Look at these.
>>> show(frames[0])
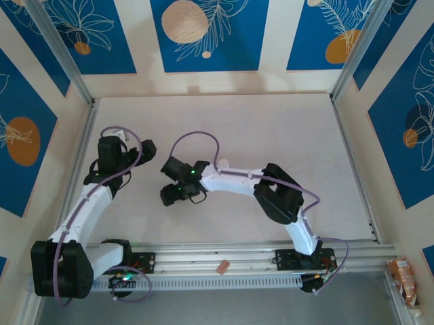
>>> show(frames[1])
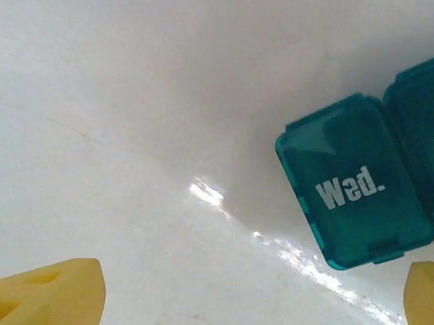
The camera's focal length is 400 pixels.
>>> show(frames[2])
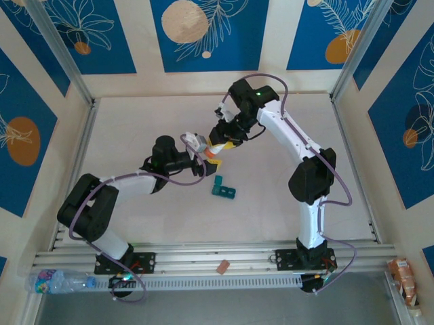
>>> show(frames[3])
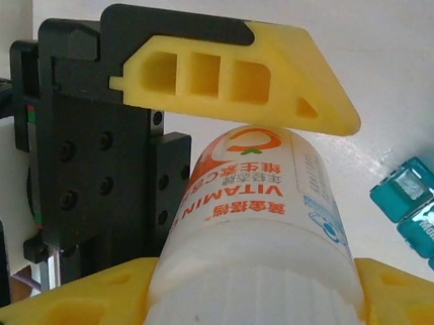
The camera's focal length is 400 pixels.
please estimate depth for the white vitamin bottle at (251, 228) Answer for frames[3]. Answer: 7.2 cm
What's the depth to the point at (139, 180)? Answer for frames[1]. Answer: 14.5 cm
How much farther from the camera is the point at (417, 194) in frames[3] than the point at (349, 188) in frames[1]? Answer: 15.3 cm
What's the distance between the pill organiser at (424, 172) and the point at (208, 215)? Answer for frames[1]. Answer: 7.2 cm
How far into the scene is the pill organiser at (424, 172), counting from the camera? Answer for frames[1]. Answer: 8.9 cm
